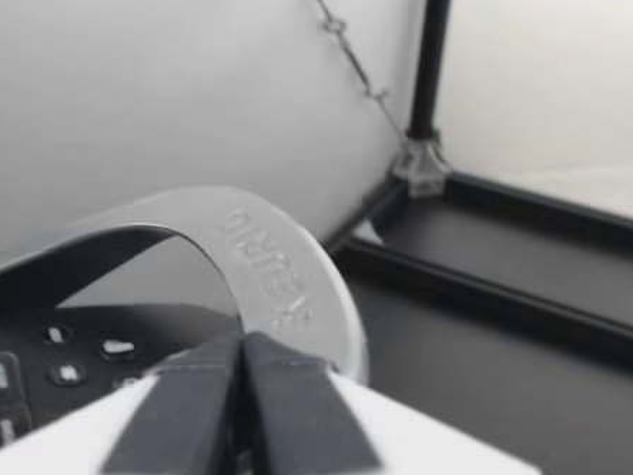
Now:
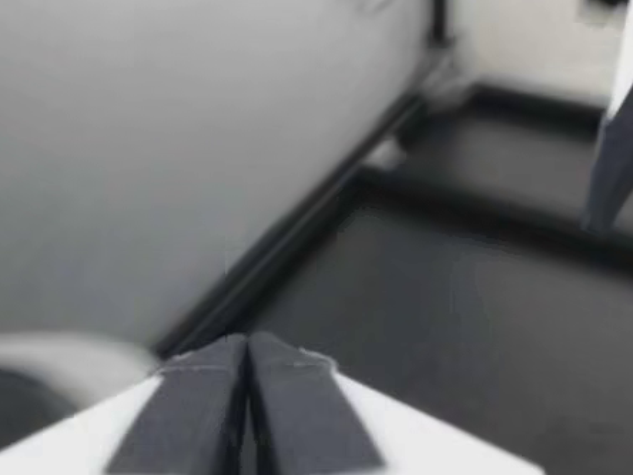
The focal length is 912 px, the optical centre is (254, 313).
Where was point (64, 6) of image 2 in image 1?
[139, 45]
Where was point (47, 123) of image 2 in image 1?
[108, 149]
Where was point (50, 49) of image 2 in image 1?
[122, 81]
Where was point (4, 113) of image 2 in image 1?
[76, 135]
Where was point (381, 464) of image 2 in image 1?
on the gripper
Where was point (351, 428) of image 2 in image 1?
on the gripper
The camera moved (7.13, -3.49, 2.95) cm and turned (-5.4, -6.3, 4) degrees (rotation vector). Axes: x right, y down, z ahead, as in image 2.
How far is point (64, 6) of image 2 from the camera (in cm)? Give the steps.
Match in image 1: (139, 45)
Lens distortion: small
With the camera's turn undone = (139, 45) rotated by (5.4, 6.3, -4) degrees = (216, -43)
Disparity in x = 216 - 64 = 152 px
Pixels from centre = 216 - 254 = -38 px
Depth = (focal length * move right - pixels from centre * move ahead) / disparity = (912 * 7.13 - (-38) * 2.95) / 152 = (6502.56 - (-112.1)) / 152 = 6614.66 / 152 = 43.5 cm
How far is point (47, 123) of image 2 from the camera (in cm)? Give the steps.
Match in image 1: (108, 149)
Lens distortion: small
With the camera's turn undone = (108, 149) rotated by (5.4, 6.3, -4) degrees = (193, 68)
Disparity in x = 193 - 47 = 146 px
Pixels from centre = 193 - 254 = -61 px
Depth = (focal length * move right - pixels from centre * move ahead) / disparity = (912 * 7.13 - (-61) * 2.95) / 146 = (6502.56 - (-179.95)) / 146 = 6682.51 / 146 = 45.8 cm
